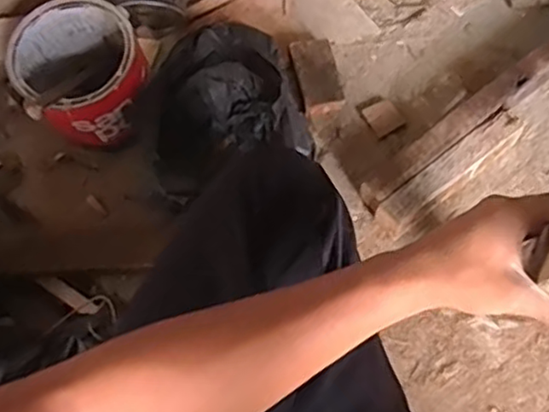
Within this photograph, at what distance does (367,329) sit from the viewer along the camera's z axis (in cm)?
44.5

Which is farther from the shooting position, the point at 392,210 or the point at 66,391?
the point at 392,210

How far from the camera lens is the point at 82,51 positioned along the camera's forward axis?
2.896ft

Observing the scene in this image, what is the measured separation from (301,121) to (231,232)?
0.317 m

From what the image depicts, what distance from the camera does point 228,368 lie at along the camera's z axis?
0.403 meters

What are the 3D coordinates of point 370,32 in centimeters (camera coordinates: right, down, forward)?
(14.9, -26.9, 95.8)

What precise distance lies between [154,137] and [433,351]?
0.444 m

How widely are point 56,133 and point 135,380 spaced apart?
0.595 m

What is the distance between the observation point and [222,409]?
0.404 metres

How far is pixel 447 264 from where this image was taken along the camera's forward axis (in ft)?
1.462

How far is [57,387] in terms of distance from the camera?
1.178 ft

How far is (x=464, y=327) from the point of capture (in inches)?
31.30

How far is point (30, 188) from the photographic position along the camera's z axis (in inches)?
34.68

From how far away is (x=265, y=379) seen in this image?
0.416 m

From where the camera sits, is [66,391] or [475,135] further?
[475,135]

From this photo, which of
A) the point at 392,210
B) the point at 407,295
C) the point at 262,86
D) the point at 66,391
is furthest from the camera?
the point at 262,86

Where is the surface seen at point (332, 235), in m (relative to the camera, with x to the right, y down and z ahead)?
(0.052, 0.024, 0.564)

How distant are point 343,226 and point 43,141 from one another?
500 mm

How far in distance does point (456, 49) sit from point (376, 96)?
15.8cm

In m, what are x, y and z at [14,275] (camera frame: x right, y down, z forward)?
(-0.315, 0.080, 0.816)

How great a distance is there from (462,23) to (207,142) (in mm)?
443

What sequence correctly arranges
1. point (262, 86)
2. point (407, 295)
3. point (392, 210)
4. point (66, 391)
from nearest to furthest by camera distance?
point (66, 391) → point (407, 295) → point (392, 210) → point (262, 86)

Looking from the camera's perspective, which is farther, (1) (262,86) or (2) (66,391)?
(1) (262,86)
